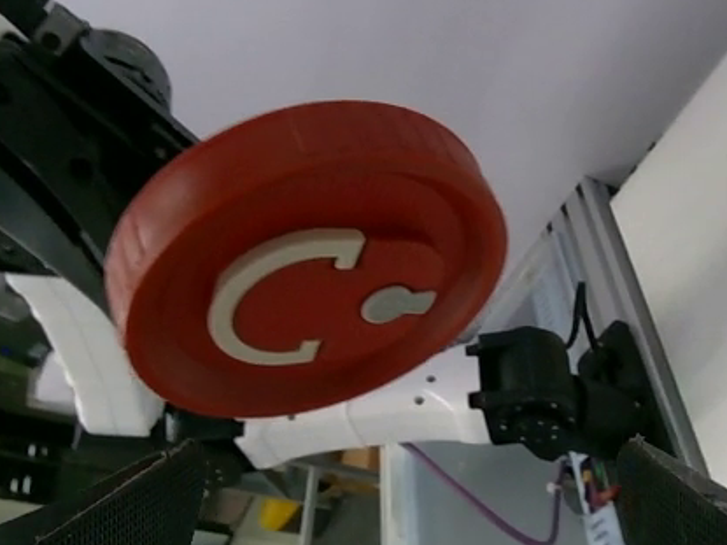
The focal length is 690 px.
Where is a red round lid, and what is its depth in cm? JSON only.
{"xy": [317, 247], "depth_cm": 17.7}
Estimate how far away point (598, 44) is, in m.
0.630
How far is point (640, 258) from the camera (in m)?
0.625
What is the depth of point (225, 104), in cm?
65.9
